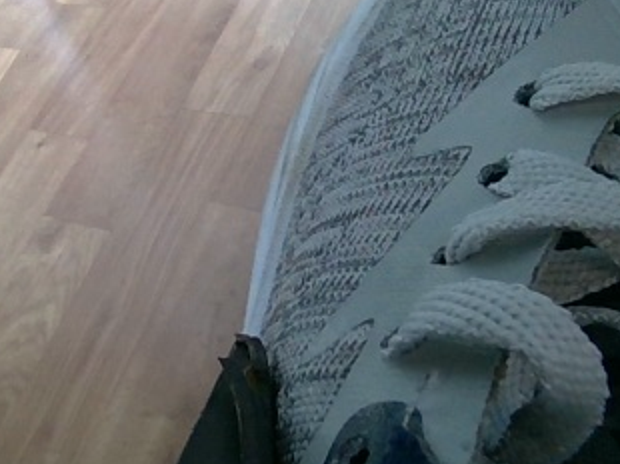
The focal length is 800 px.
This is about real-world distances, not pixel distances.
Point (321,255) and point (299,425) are 27 mm apart.
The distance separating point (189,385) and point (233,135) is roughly 313 mm.
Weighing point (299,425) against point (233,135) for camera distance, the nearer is point (299,425).
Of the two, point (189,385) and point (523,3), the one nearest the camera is point (523,3).
